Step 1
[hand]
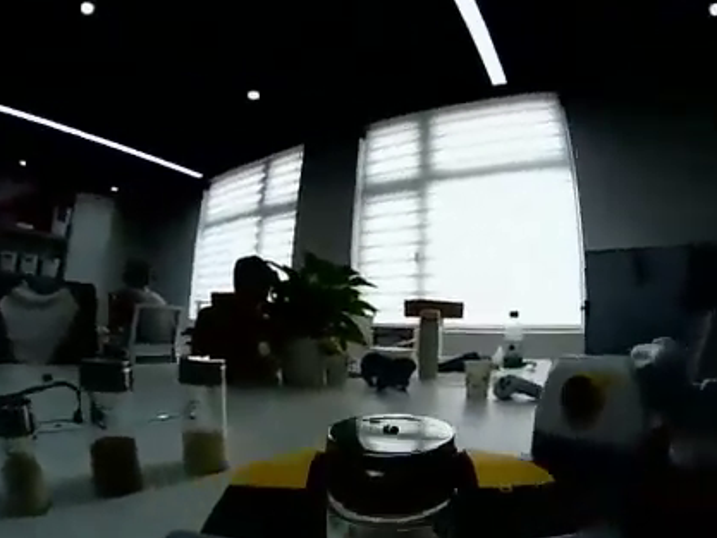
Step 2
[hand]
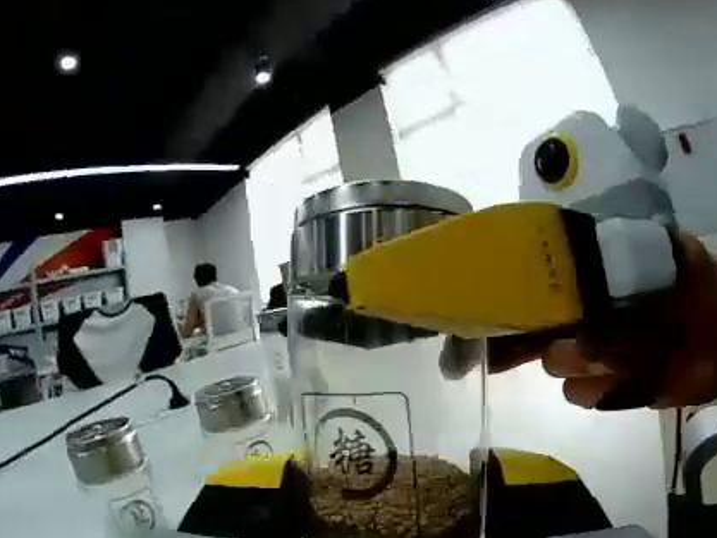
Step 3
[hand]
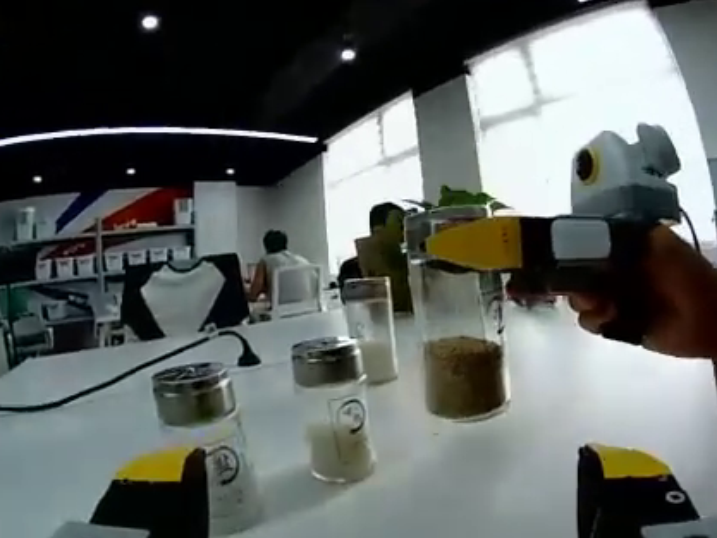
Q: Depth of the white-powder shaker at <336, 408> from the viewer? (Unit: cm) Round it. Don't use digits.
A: twenty centimetres
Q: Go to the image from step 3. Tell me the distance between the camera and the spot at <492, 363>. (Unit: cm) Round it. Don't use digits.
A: eighteen centimetres
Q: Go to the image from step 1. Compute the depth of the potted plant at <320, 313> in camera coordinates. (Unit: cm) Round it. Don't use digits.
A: ninety-eight centimetres
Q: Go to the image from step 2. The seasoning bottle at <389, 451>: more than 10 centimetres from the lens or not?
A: no
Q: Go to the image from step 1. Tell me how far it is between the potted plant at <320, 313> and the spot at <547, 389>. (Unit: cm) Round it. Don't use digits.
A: eighty-four centimetres
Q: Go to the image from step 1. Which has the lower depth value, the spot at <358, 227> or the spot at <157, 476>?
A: the spot at <157, 476>
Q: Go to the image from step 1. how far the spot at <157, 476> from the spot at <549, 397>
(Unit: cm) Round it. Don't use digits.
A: thirty-six centimetres
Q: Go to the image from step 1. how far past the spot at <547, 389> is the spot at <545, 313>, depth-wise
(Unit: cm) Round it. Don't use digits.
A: one hundred ninety centimetres
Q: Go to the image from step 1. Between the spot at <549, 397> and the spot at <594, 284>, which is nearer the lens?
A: the spot at <549, 397>
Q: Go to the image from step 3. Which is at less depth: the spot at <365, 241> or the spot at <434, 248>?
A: the spot at <434, 248>
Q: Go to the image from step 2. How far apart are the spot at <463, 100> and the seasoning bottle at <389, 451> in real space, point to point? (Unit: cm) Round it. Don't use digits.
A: two hundred eighty-one centimetres
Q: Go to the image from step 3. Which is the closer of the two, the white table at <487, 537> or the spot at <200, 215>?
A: the white table at <487, 537>
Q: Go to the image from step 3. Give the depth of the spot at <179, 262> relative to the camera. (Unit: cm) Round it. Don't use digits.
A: one hundred eighteen centimetres
